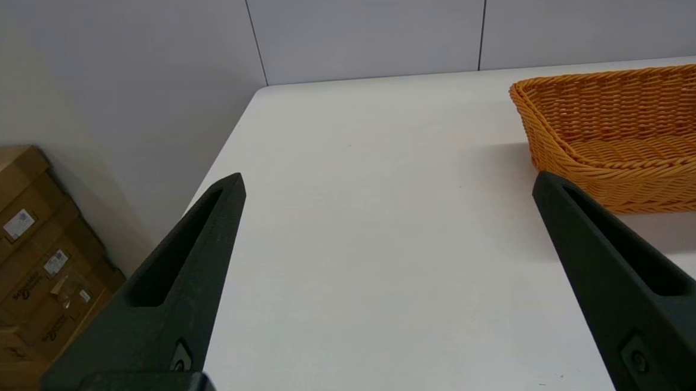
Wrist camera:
measured distance the orange-tan basket located at (624, 117) to the point at (347, 80) ... 17.4 in
point-to-point distance the point at (390, 9)–the point at (355, 25) ... 2.5 in
the orange-tan basket located at (624, 117) depth (from camera) ... 18.0 in
measured depth of the point at (355, 25) ... 25.7 in
